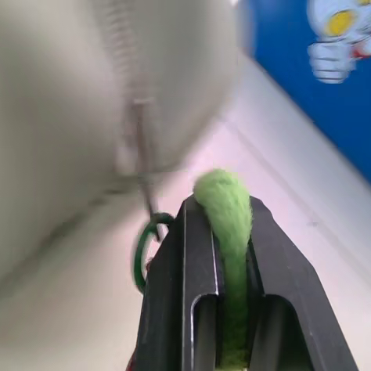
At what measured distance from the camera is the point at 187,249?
6.2 centimetres

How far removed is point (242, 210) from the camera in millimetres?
70

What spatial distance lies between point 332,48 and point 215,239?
29.4 cm

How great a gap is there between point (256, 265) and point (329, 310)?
0.015 m

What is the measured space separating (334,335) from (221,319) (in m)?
0.020

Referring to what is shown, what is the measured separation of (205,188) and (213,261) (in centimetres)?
2.0

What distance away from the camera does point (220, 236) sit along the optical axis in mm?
66

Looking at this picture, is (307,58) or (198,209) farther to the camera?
(307,58)

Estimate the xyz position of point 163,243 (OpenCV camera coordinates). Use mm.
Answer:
(-5, 12, 67)

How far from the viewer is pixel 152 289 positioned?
0.058 m

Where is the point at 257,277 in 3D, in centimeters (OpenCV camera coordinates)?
(1.4, 1.8, 5.9)

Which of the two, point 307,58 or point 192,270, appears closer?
point 192,270

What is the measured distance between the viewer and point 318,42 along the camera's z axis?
296 millimetres

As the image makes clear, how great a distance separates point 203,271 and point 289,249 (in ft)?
0.064

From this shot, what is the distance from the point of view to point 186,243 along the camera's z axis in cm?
6.3

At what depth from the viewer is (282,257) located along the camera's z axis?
63mm

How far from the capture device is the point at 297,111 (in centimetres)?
34.1

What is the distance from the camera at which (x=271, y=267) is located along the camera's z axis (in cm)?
6.0

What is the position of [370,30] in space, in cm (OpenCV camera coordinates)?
(15.7, -13.2, 26.1)
